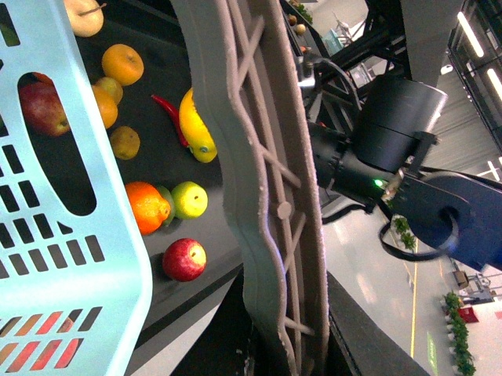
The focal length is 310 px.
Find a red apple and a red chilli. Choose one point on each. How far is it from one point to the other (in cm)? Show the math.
Red apple: pixel (183, 260), depth: about 55.2 cm
Red chilli: pixel (169, 109), depth: about 73.3 cm
Difference in the image plane: about 32.3 cm
Depth difference = 73.3 - 55.2 = 18.1 cm
Straight-line distance = sqrt(difference in the image plane^2 + depth difference^2) = sqrt(32.3^2 + 18.1^2) = 37.0 cm
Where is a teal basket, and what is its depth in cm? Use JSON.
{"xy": [77, 268], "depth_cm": 24.4}
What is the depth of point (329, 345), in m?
0.067
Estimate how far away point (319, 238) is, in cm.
6.7
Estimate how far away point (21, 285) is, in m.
0.250
